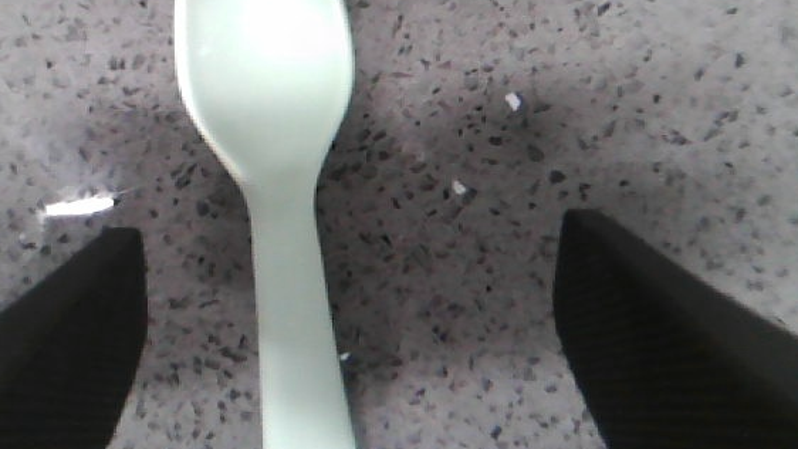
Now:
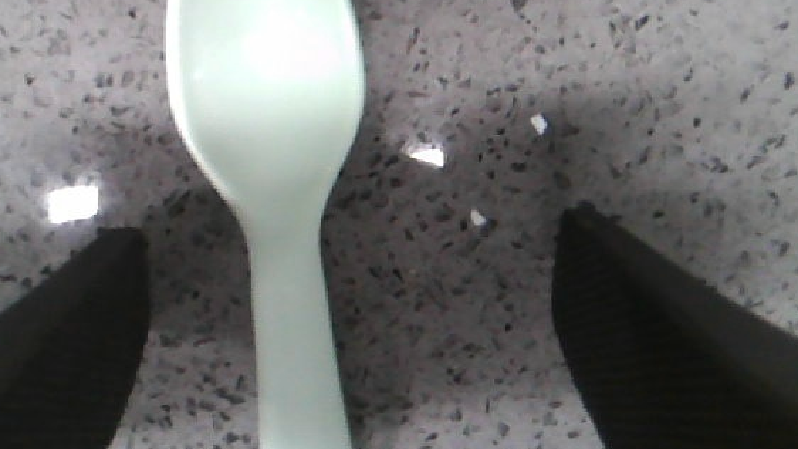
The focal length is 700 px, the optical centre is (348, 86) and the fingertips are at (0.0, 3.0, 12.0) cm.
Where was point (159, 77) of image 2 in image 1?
[167, 60]
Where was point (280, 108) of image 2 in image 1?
[277, 87]
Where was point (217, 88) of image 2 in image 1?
[221, 70]
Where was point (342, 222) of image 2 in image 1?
[335, 192]
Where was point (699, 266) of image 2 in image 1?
[663, 231]
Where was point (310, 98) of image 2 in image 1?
[304, 78]
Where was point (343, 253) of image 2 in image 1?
[336, 221]
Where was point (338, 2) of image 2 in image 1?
out of view
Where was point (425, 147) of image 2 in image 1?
[410, 123]
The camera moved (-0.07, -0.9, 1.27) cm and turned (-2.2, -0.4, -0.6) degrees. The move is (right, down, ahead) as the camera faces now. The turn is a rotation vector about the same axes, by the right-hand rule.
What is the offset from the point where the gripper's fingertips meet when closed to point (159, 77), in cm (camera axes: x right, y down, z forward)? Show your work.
Match in image 1: (167, 60)
Lens distortion: small
Without the rotation = (167, 60) rotated by (2.2, 0.4, 0.6) degrees = (172, 31)
Shift in y = 31 - 77 = -46 px
Pixels from centre = 31 - 86 = -55 px
Depth = (focal length · move down - pixels from centre · move ahead) / shift = (700 · (-0.9) - (-55) · 1.27) / (-46) = (-630 - (-69.85)) / (-46) = -560.15 / (-46) = 12.2 cm
Right of the camera = (x - centre x) · depth / focal length = (159 - 348) · 12.2 / 700 = -3.3 cm
Down from the camera = (y - centre y) · depth / focal length = (77 - 86) · 12.2 / 700 = -0.2 cm
From the fingertips = (right, down, depth) - fingertips = (-3.3, -0.2, 12.2) - (0.0, 3.0, 12.0) = (-3.3, -3.2, 0.2) cm
Between the fingers? no
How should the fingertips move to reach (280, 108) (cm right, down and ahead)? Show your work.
Match in image 1: (277, 87)
Lens distortion: small
Without the rotation = (277, 87) rotated by (2.2, 0.4, 0.6) degrees = (282, 59)
Shift in y = 59 - 108 = -49 px
Pixels from centre = 59 - 86 = -27 px
Depth = (focal length · move down - pixels from centre · move ahead) / shift = (700 · (-0.9) - (-27) · 1.27) / (-49) = (-630 - (-34.29)) / (-49) = -595.71 / (-49) = 12.2 cm
Right of the camera = (x - centre x) · depth / focal length = (280 - 348) · 12.2 / 700 = -1.2 cm
Down from the camera = (y - centre y) · depth / focal length = (108 - 86) · 12.2 / 700 = 0.4 cm
From the fingertips = (right, down, depth) - fingertips = (-1.2, 0.4, 12.2) - (0.0, 3.0, 12.0) = (-1.2, -2.6, 0.2) cm
Between the fingers? no
